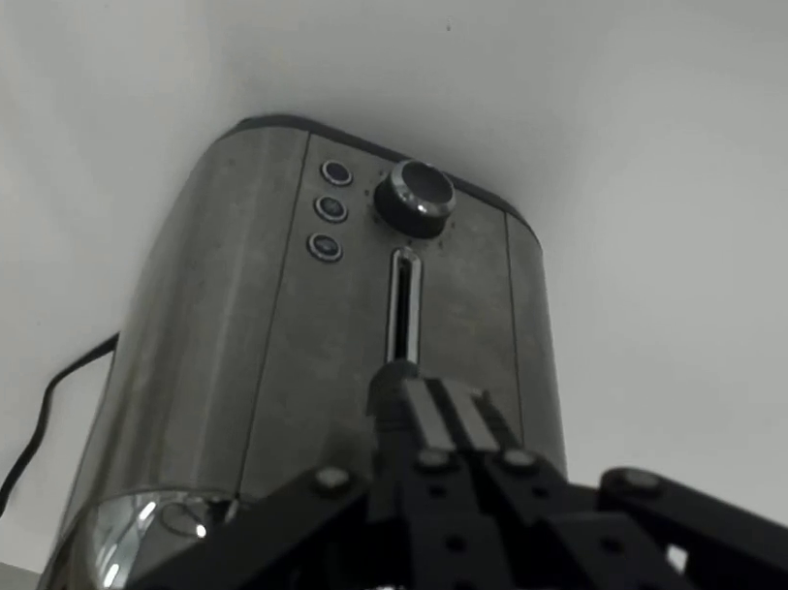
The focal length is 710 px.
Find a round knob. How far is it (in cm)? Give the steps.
Position in the image: (412, 200)
Endpoints: (382, 181), (449, 216)
Apparent size = √((449 - 382)² + (216 - 181)²) = 76 px
Actual size ≈ 2.6 cm
Depth = focal length · actual size / apparent size = 710 · 2.6 / 76 = 24.3 cm
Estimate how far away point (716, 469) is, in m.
0.415
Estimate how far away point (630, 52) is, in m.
0.256
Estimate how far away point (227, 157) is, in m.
0.254
